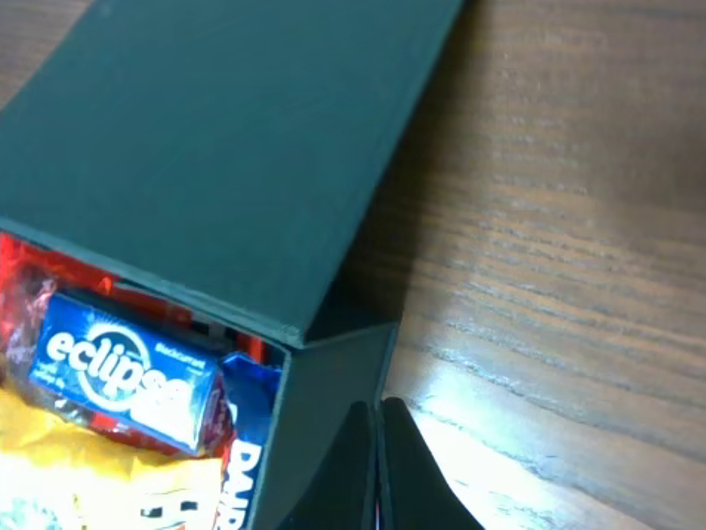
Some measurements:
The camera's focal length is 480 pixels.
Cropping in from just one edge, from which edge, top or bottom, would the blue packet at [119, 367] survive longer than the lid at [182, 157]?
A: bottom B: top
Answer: B: top
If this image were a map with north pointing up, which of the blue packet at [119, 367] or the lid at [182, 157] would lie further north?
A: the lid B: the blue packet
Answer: A: the lid
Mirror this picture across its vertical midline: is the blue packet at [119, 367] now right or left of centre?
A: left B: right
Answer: B: right
